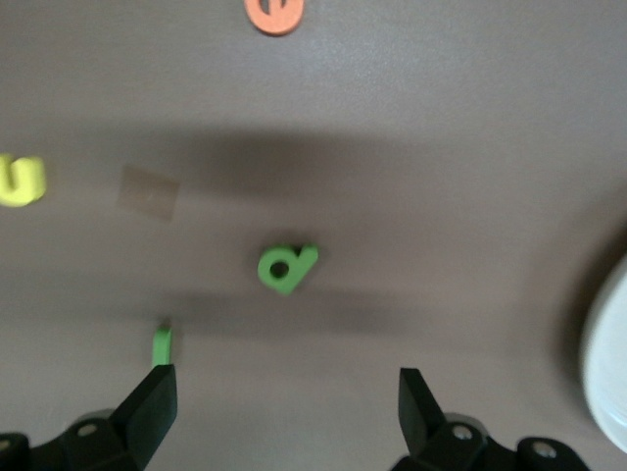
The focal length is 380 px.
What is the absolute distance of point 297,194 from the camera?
0.200m

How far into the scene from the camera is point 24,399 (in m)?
0.243

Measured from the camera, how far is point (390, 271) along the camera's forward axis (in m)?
0.215

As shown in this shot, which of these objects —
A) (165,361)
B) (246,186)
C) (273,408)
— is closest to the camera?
(246,186)

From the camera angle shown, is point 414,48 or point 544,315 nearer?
point 414,48

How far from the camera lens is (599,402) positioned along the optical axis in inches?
8.73

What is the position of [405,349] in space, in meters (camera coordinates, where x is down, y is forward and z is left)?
(0.069, 0.233, -0.055)

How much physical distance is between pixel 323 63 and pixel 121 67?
3.77 inches

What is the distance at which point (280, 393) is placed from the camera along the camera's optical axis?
0.244 metres

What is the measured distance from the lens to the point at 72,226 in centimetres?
20.4

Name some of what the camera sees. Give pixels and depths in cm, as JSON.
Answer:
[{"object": "beige plate", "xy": [609, 364], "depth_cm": 22.9}]

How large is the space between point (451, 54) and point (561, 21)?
52 mm

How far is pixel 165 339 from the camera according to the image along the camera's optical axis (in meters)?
0.222

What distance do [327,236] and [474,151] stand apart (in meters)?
0.088

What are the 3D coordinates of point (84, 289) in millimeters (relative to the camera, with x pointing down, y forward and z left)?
(31, 217, 133)

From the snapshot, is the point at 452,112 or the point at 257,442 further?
the point at 257,442

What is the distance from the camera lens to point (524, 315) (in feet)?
0.739

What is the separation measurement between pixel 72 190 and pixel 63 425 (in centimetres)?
16.4
